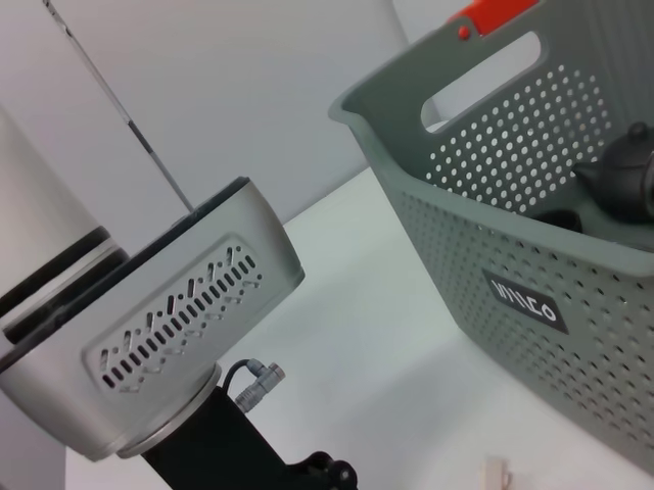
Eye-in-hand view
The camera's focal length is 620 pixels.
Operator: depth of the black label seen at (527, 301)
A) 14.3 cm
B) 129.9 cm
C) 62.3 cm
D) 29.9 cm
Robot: D
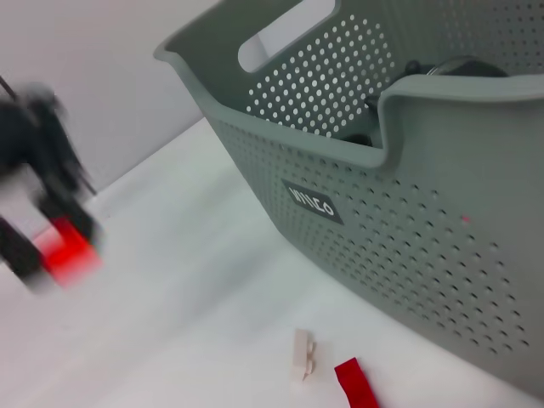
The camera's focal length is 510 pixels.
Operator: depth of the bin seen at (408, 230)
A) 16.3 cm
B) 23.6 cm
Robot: B
